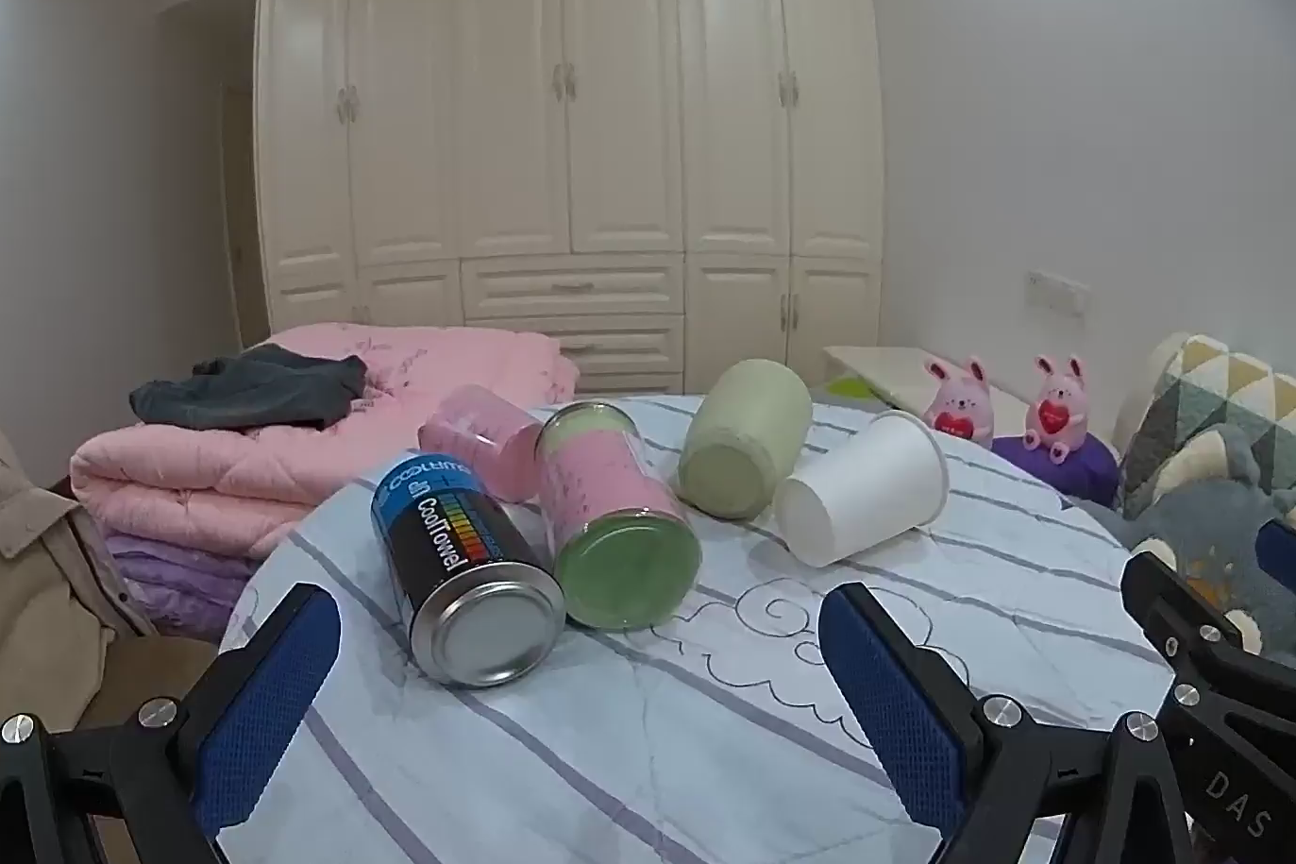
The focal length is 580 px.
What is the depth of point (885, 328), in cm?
197.1
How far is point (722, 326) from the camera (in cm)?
205.0
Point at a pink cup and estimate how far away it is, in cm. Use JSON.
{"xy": [475, 427], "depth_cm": 36.1}
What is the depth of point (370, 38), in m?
1.69
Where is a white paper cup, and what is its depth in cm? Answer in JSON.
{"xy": [879, 486], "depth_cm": 27.7}
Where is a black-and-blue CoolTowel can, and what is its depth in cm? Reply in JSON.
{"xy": [485, 615], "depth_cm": 20.6}
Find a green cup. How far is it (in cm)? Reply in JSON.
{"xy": [748, 432], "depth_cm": 33.0}
